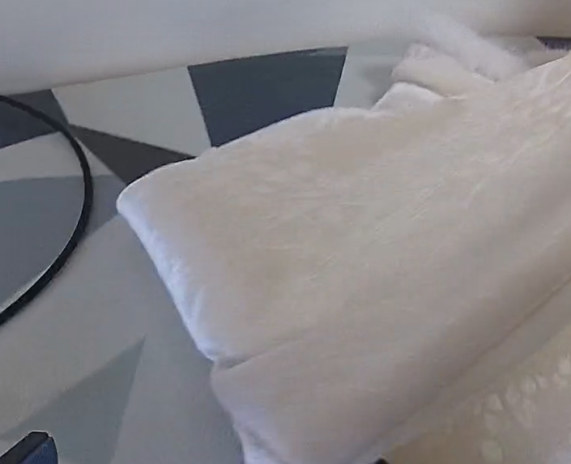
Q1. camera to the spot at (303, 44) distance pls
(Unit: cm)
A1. The spot at (303, 44) sits about 42.4 cm away.

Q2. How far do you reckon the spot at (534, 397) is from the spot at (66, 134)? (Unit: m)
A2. roughly 0.281 m

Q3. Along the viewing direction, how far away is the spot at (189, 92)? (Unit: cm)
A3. About 37.5 cm from the camera.

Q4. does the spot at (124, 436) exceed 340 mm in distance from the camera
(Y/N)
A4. N

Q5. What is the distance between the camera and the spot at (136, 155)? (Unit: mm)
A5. Depth: 322 mm.

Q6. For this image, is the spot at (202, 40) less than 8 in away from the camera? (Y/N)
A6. N

